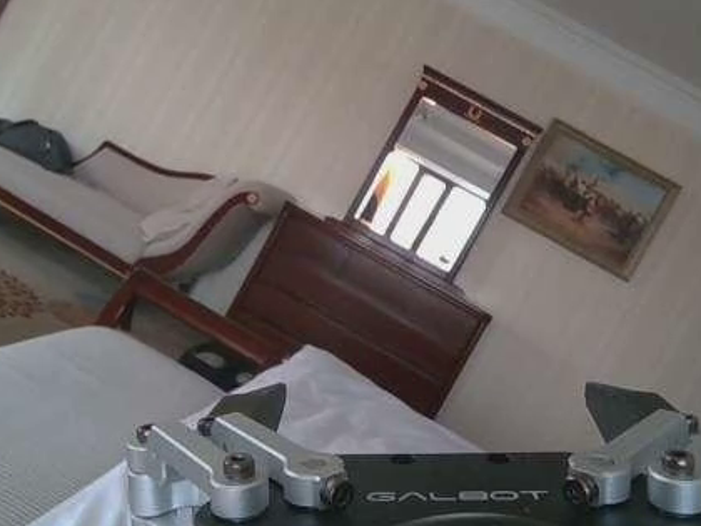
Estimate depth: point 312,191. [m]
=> about 3.730 metres
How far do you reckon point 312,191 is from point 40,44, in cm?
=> about 179.5 centimetres
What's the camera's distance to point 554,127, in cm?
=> about 355.5 centimetres
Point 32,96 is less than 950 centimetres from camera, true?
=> yes
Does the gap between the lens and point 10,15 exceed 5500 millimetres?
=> no
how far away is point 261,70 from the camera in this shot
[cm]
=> about 374.9 centimetres
